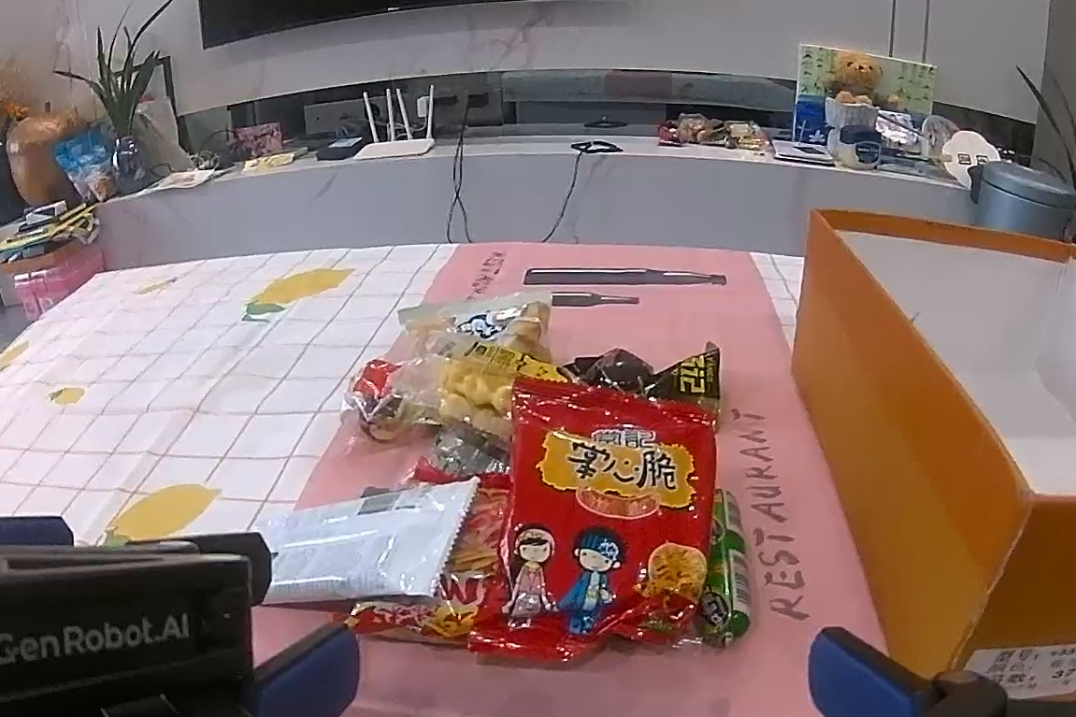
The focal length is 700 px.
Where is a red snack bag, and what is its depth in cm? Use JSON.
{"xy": [615, 473], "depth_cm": 24.5}
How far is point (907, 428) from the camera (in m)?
0.26
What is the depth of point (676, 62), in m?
1.59
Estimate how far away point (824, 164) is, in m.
1.49
